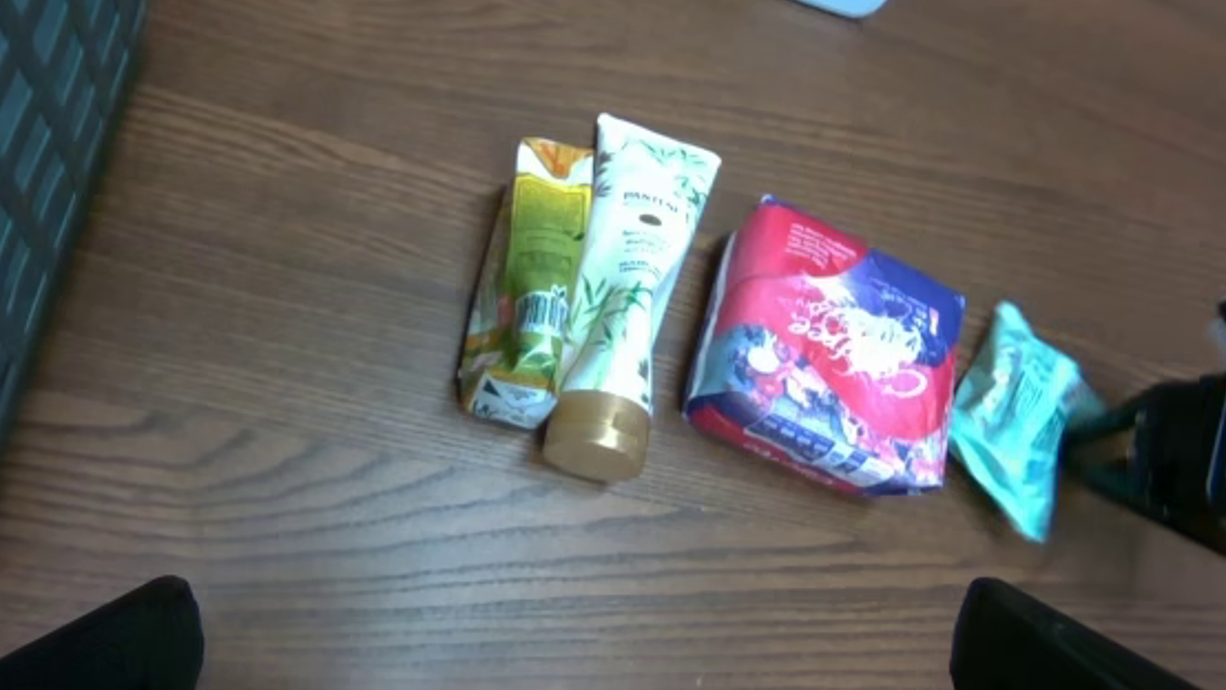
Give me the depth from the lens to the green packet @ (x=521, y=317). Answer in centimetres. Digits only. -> 31.1
